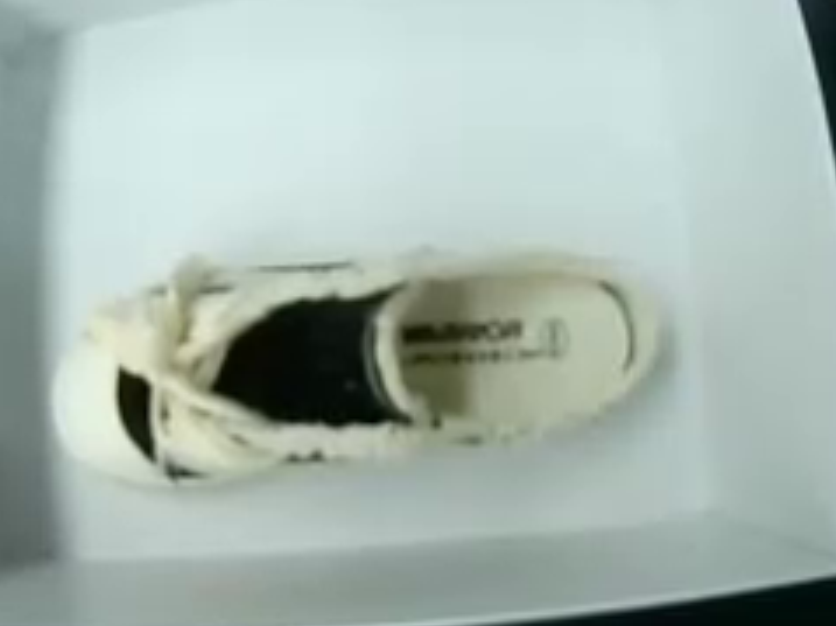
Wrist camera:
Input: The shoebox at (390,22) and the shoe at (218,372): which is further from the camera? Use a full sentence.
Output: Between the shoebox at (390,22) and the shoe at (218,372), the object deeper in the scene is the shoebox.
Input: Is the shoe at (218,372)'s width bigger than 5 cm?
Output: yes
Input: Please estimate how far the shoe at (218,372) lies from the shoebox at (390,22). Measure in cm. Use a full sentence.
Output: The actual distance between the shoe at (218,372) and the shoebox at (390,22) is close to 20.4 cm.
